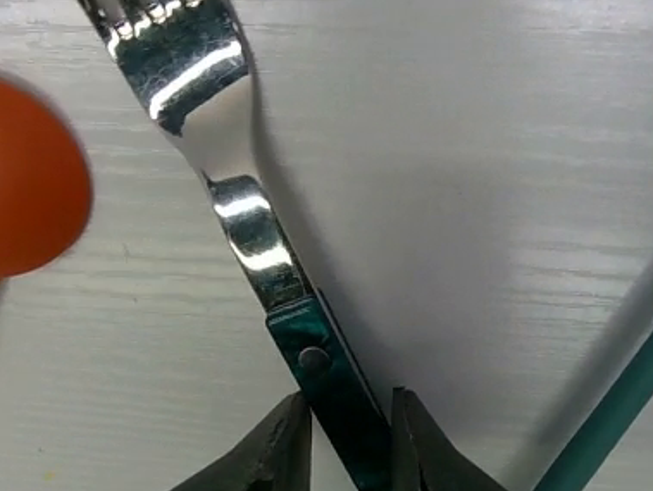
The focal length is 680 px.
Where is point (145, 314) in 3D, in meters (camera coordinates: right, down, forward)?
(-0.040, 0.015, 0.152)

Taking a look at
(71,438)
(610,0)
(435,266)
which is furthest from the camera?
(71,438)

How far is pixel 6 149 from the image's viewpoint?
0.136m

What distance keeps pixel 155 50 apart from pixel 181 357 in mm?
66

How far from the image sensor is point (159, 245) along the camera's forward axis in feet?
0.480

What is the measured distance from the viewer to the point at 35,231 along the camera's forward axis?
144 millimetres

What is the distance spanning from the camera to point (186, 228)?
0.144m

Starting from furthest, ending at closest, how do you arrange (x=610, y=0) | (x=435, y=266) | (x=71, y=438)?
(x=71, y=438)
(x=435, y=266)
(x=610, y=0)

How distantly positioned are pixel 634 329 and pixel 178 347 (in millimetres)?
100

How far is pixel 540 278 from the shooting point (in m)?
0.137

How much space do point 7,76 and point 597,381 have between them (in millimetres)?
135

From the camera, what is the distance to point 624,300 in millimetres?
136

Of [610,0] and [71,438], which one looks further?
[71,438]

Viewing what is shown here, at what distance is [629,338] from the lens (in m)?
0.139

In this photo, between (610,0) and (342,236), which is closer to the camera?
(610,0)

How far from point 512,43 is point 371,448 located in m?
0.085

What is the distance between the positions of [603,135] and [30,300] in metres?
0.125

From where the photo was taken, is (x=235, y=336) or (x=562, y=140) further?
(x=235, y=336)

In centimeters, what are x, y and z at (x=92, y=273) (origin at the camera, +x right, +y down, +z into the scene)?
(-5.0, 0.6, 15.1)

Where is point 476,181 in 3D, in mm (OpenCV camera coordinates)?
(29, -12, 132)

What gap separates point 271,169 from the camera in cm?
13.7

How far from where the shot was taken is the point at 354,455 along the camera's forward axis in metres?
0.144
